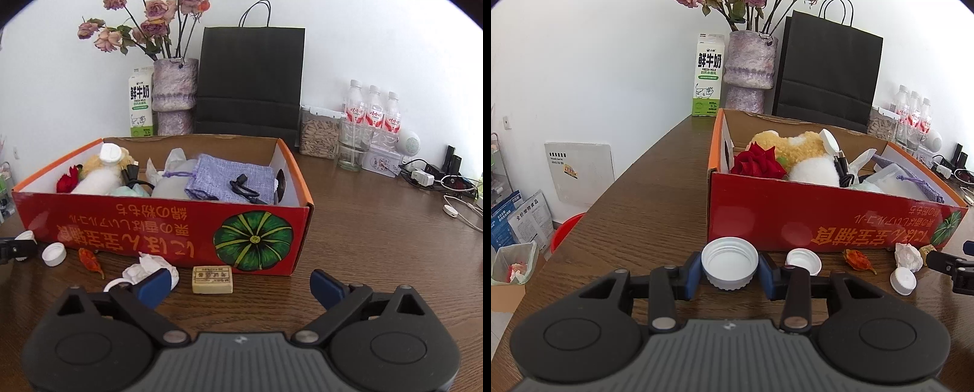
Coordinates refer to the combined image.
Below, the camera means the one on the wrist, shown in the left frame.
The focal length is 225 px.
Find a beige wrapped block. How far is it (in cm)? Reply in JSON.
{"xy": [212, 280], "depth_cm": 16.7}
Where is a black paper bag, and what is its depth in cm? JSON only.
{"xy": [251, 82], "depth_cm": 46.2}
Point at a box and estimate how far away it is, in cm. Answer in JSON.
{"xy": [151, 217], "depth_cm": 15.9}
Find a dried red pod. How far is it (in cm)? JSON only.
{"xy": [89, 259], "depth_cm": 17.1}
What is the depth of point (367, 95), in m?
0.481
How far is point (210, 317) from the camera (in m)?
0.152
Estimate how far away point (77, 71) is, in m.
0.568
